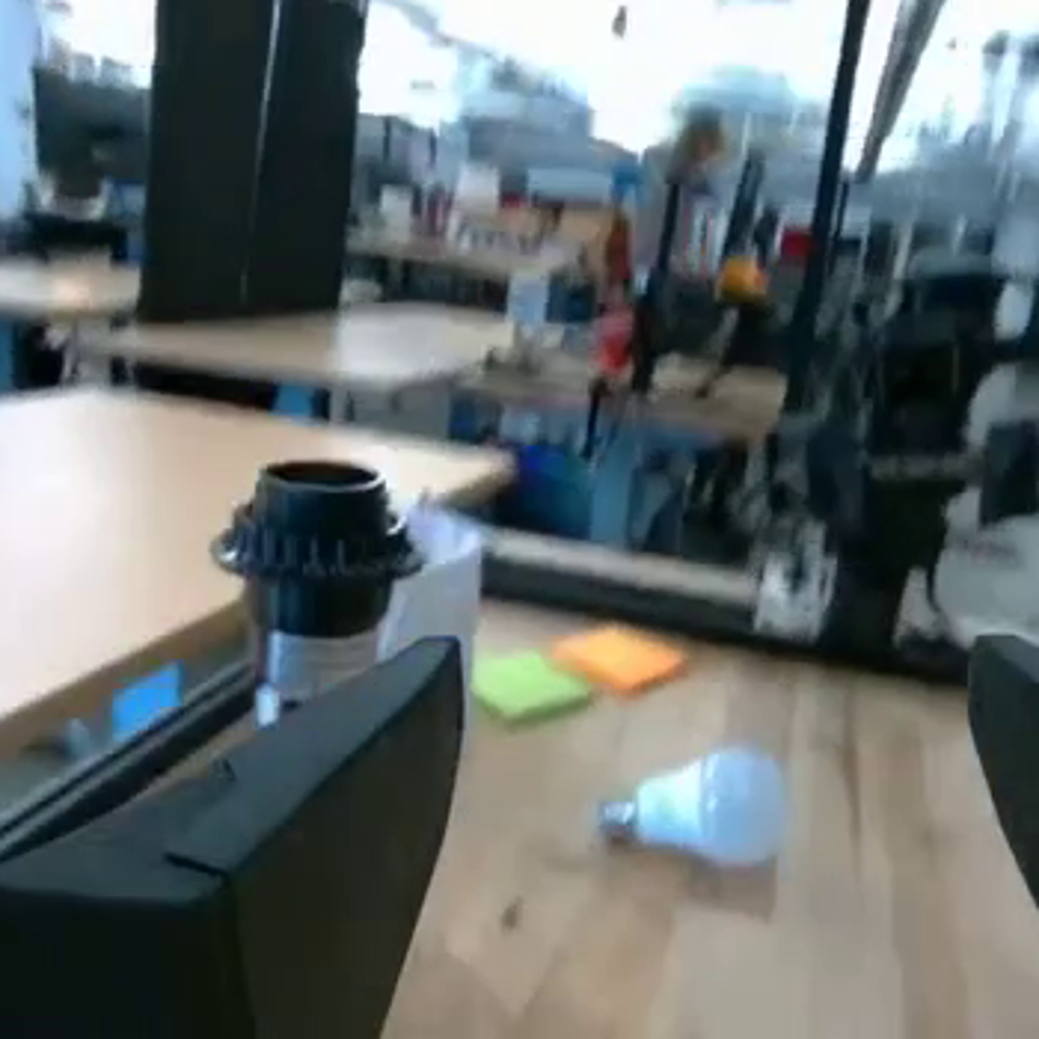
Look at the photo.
1. Which of the bulb and the black socket is at the front, depth-wise?
A. the bulb
B. the black socket
B.
2. Next: overall length of the bulb.
A. 5.0 cm
B. 19.6 cm
C. 38.9 cm
D. 9.9 cm
D.
3. Would a 2 cm slot accommodate the bulb widthwise?
A. No
B. Yes
A.
